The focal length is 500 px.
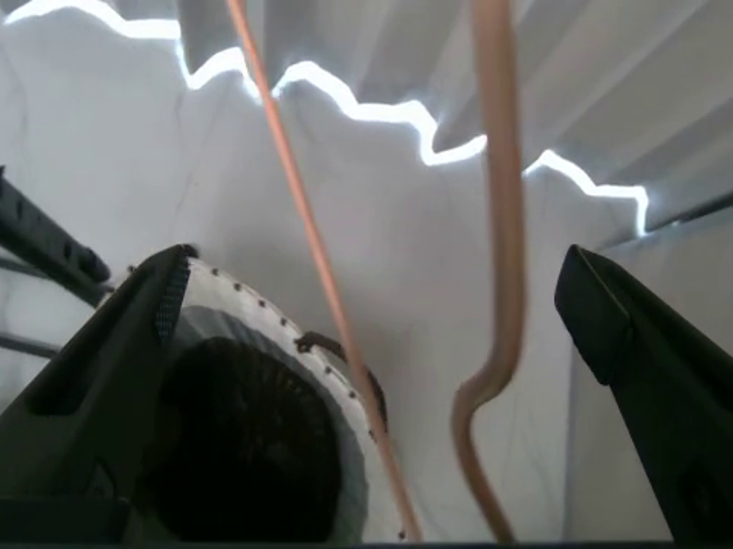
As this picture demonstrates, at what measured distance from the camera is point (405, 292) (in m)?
1.087

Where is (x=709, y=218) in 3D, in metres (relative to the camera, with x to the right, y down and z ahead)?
(0.631, -0.103, 0.942)

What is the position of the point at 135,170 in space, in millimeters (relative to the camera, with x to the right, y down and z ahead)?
(-492, -222, 1023)

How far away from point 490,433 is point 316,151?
71.9cm

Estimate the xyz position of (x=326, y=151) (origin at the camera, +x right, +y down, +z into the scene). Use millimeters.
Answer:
(-93, -278, 1123)

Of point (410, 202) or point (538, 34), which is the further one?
point (410, 202)

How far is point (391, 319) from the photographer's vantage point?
106.9cm

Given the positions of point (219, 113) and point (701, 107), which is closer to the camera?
point (701, 107)

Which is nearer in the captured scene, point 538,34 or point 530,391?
point 538,34

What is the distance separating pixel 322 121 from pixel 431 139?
0.255 m

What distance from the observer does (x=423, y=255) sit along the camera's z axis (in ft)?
3.658

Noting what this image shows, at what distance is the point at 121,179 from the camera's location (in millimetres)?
1013

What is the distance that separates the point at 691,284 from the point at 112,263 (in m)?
1.109

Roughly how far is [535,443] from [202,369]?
0.700 meters

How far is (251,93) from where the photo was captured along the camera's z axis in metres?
1.117

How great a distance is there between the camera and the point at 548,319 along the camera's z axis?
1144 millimetres

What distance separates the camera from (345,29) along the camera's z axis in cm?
95.9

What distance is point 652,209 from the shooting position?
1.211 metres

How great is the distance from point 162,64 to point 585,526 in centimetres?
131.5

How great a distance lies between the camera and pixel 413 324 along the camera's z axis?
1.074m

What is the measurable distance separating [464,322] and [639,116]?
53.1 cm
